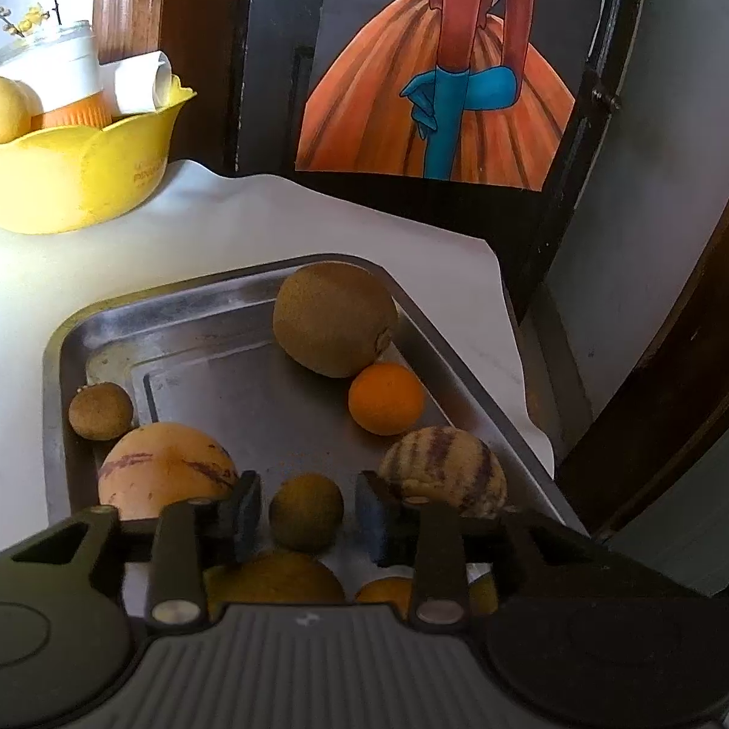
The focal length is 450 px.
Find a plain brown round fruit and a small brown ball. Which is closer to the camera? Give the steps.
Plain brown round fruit: at (309, 503), depth ≈ 15.5 cm
Small brown ball: at (99, 410), depth ≈ 18.0 cm
Depths: 15.5 < 18.0
Closer: plain brown round fruit
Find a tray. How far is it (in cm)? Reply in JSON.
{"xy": [194, 353], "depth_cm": 23.3}
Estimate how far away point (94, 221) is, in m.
0.303
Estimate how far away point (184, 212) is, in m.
0.345
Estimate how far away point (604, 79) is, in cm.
66.6
